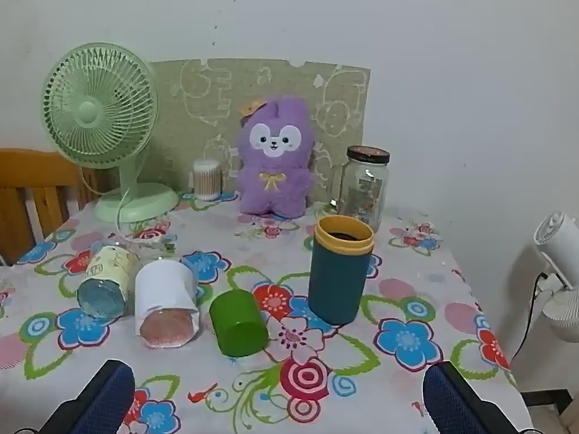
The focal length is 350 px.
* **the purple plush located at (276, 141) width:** 124 millimetres
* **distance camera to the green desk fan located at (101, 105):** 439 millimetres
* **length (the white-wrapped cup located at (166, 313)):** 91 millimetres
